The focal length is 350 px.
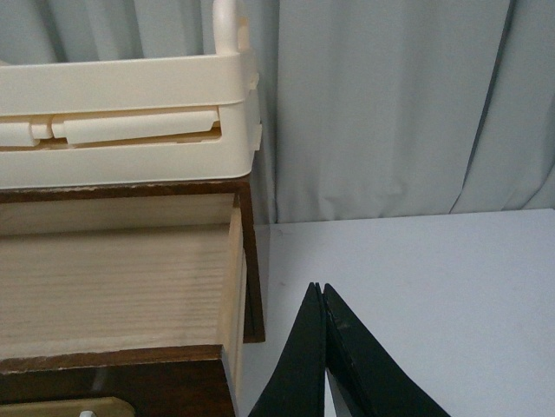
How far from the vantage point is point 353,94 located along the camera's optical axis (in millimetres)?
513

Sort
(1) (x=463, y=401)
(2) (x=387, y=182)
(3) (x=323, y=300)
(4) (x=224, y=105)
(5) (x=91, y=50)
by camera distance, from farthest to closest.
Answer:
(2) (x=387, y=182)
(5) (x=91, y=50)
(1) (x=463, y=401)
(4) (x=224, y=105)
(3) (x=323, y=300)

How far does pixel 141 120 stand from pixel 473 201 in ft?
1.89

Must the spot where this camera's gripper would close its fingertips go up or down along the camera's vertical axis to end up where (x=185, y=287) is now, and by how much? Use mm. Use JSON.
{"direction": "down", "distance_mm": 43}

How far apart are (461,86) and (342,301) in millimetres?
539

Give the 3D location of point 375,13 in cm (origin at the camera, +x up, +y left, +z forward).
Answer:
(26.3, -12.8, 45.2)

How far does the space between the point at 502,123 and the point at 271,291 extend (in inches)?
17.68

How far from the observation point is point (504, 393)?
0.35 metres

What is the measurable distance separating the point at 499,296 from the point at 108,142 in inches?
20.03

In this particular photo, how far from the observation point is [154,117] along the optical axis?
10.67 inches

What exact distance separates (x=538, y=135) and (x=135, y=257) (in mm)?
627

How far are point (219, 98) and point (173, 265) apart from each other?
0.16 meters

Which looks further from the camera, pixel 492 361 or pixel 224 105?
pixel 492 361

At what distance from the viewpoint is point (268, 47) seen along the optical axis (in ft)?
1.55

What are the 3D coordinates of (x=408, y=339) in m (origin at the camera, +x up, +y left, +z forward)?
(-0.150, -0.155, 0.407)

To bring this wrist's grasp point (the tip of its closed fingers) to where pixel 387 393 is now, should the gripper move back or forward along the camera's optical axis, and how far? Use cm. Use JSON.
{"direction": "back", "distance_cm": 4.0}

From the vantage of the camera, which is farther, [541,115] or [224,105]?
[541,115]

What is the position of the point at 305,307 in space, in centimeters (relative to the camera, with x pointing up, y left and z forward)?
(-2.3, -0.7, 8.4)

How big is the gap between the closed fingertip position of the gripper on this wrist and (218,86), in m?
0.21

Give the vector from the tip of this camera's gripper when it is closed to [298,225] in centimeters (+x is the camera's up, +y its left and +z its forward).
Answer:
(-0.2, -3.2, 55.5)

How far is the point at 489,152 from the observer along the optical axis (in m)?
0.57

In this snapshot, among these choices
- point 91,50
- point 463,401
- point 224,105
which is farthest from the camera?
point 91,50

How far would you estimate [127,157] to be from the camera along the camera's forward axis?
0.930ft

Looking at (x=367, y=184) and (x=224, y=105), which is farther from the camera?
(x=367, y=184)

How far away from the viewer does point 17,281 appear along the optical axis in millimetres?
309

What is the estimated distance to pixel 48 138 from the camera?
0.28 m

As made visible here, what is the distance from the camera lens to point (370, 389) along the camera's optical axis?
0.06 m
